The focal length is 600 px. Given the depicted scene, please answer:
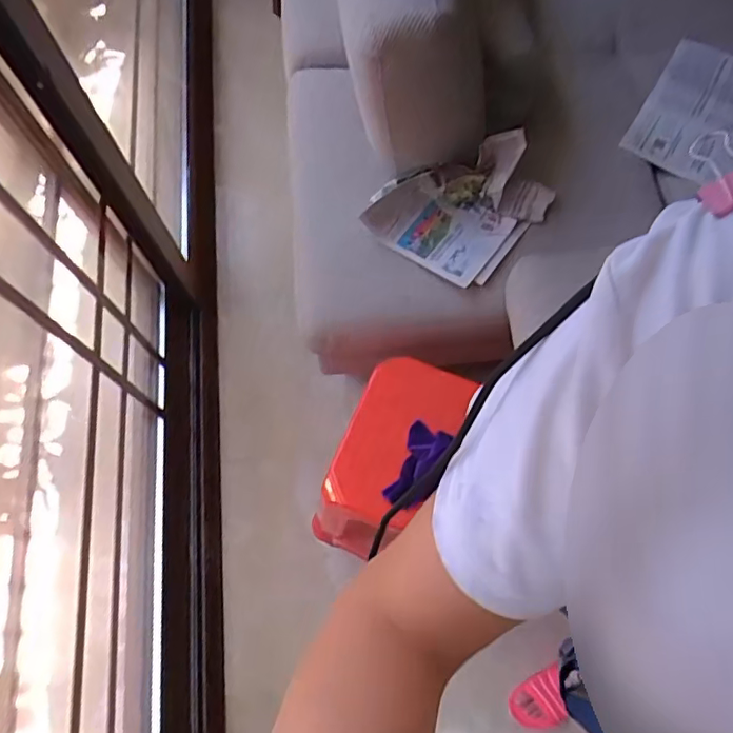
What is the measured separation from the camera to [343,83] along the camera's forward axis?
3.533ft

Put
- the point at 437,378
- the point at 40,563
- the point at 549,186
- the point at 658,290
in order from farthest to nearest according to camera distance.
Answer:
the point at 40,563 → the point at 549,186 → the point at 437,378 → the point at 658,290

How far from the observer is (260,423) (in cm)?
139.0

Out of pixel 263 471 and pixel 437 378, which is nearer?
pixel 437 378

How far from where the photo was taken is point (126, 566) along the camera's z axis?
3.992ft

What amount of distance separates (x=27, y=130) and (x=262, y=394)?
0.678m

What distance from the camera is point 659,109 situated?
1182 mm

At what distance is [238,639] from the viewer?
1.364m

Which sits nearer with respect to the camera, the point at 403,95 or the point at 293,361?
the point at 403,95

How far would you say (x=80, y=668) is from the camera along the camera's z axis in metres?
1.004

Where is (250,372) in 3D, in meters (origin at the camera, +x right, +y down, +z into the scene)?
(-0.261, 0.013, 1.346)

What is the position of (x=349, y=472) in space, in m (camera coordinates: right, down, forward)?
(-0.027, 0.162, 0.922)

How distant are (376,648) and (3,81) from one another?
913 millimetres

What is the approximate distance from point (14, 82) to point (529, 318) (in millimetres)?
886

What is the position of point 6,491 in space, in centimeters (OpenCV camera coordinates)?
(-82.2, 28.5, 137.3)

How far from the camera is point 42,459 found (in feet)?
4.589

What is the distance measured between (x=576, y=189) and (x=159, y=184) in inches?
37.69

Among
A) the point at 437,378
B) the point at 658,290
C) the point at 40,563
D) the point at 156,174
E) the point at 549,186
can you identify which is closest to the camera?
the point at 658,290

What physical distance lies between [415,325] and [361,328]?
0.327 ft

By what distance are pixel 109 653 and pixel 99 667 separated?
0.026 metres

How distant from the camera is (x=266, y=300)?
5.304ft

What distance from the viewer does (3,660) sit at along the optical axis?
1.249m

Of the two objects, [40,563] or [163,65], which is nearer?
[40,563]
